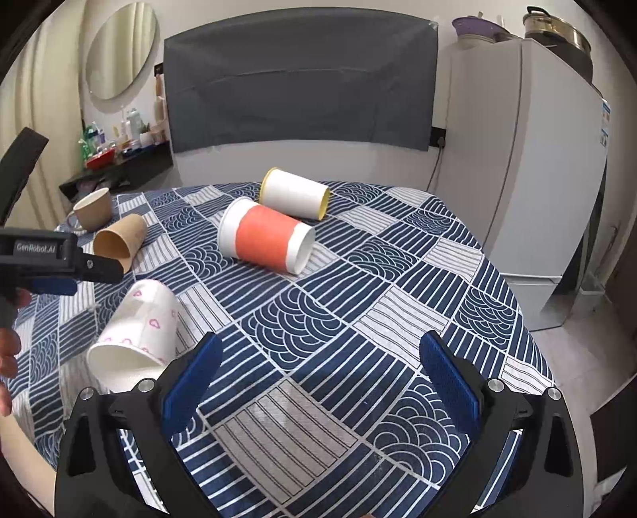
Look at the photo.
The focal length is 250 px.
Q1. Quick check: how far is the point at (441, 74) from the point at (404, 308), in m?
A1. 1.005 meters

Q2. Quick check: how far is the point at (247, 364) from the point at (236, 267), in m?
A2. 0.130 meters

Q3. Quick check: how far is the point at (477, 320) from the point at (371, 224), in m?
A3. 0.211 meters

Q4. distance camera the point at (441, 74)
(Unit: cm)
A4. 66.5 centimeters

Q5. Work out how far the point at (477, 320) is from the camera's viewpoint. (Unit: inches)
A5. 8.5 inches

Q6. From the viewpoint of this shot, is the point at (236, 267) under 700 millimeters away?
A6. yes

